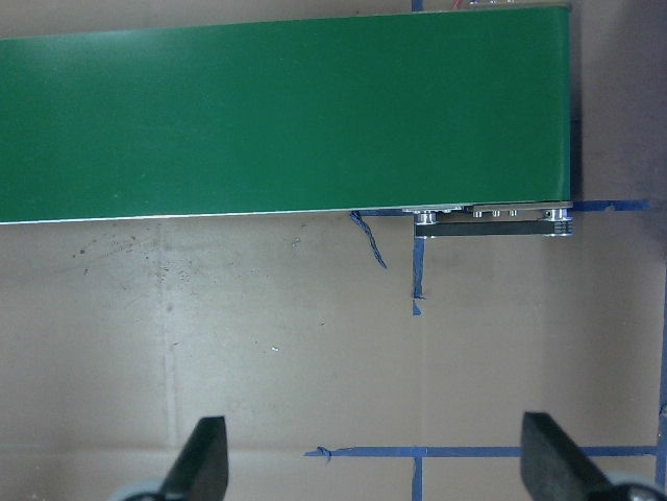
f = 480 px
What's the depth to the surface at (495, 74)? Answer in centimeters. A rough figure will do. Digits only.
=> 38
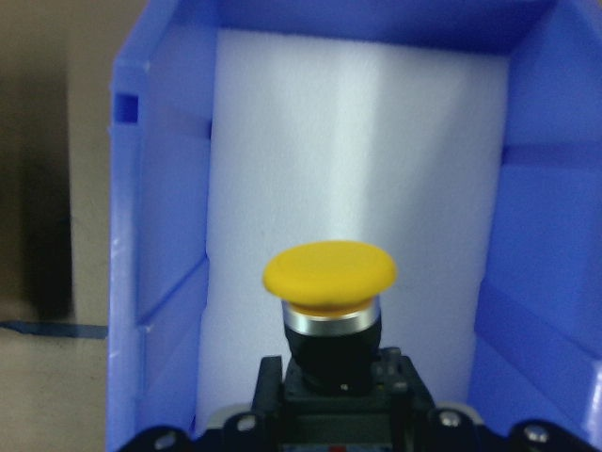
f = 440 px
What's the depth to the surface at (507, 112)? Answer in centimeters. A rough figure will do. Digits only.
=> 26
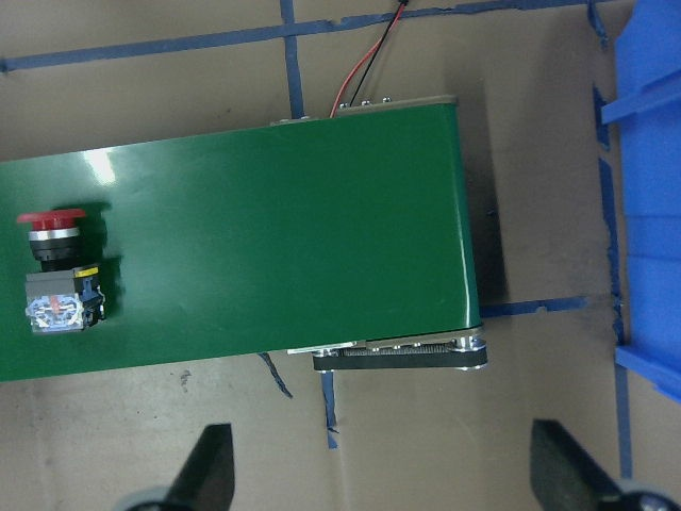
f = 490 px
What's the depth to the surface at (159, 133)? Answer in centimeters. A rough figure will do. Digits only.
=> 40
